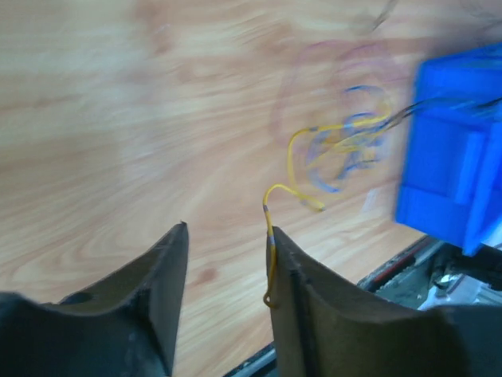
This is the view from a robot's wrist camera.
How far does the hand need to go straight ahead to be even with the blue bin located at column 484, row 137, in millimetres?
156 millimetres forward.
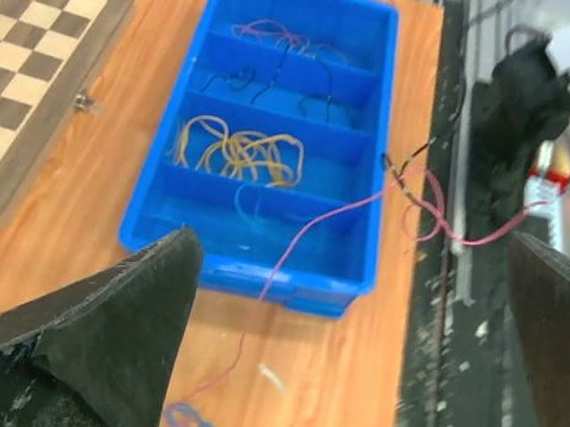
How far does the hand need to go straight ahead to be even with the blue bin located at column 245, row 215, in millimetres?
213 millimetres forward.
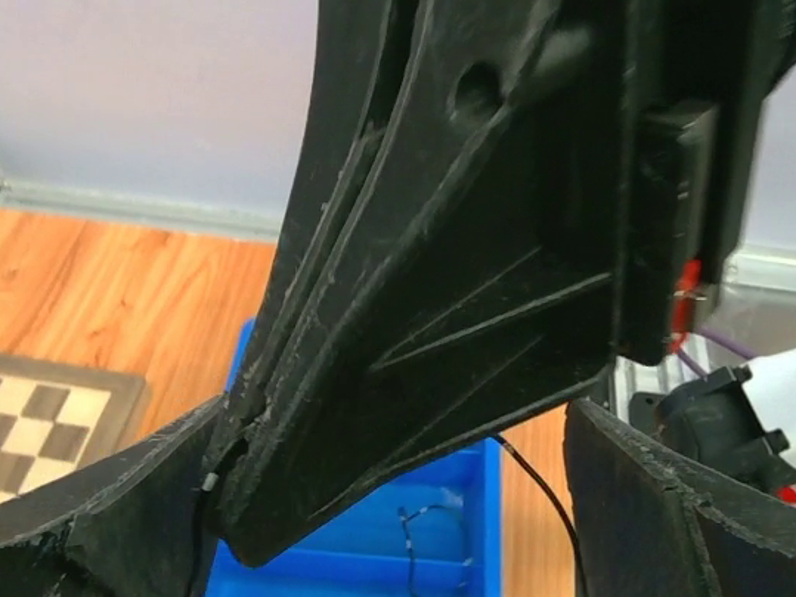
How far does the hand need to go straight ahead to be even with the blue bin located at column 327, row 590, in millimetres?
66 millimetres forward.
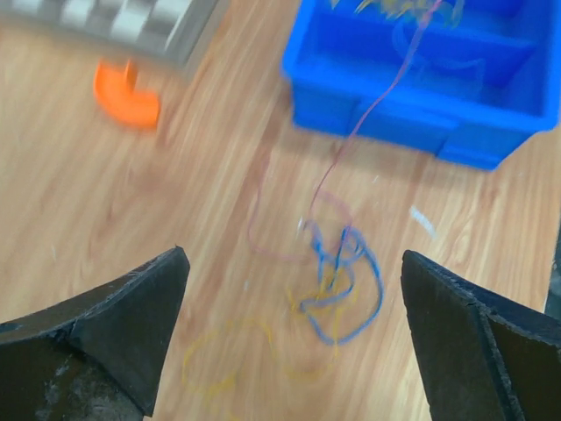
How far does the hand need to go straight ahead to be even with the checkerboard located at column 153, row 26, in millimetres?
294 millimetres forward.
